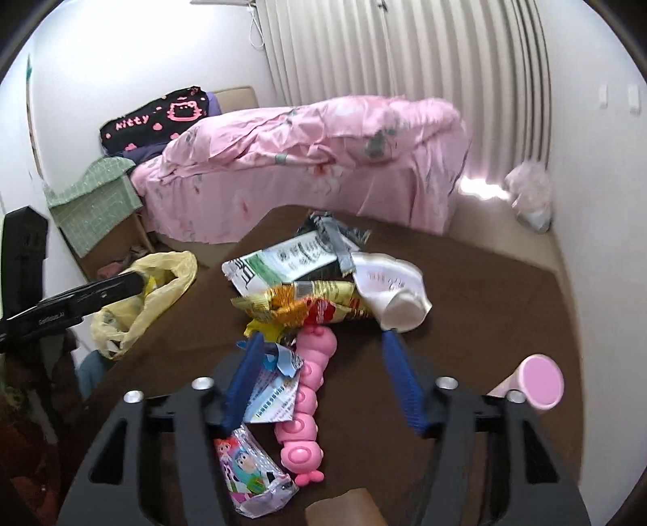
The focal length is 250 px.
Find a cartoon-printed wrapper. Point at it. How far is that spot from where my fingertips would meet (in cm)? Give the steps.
Where the fingertips would meet: at (326, 341), depth: about 12.9 cm
Cartoon-printed wrapper: at (299, 304), depth: about 20.7 cm
Ahead = object depth - fingertip depth = 20.7 - 12.9 = 7.8 cm
Right of the fingertips: about -2.1 cm
Down from the fingertips: about -1.0 cm
Distance = sqrt(ahead^2 + right^2 + down^2) = sqrt(7.8^2 + (-2.1)^2 + (-1.0)^2) = 8.1 cm
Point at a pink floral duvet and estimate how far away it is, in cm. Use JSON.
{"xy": [387, 159], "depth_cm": 41.5}
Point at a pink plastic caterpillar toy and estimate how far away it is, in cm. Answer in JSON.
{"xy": [302, 455], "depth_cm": 14.3}
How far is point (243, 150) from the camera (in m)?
0.630
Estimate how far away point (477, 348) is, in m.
0.225
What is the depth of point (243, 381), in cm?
8.2
